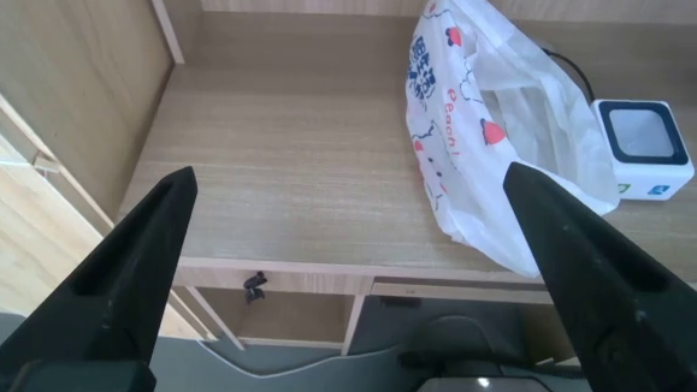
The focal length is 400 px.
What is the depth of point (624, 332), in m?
0.08
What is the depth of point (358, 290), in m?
0.51
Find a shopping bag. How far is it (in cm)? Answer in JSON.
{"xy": [492, 129], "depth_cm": 34.6}
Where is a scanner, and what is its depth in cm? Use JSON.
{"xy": [643, 141], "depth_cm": 42.3}
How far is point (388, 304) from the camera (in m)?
1.03
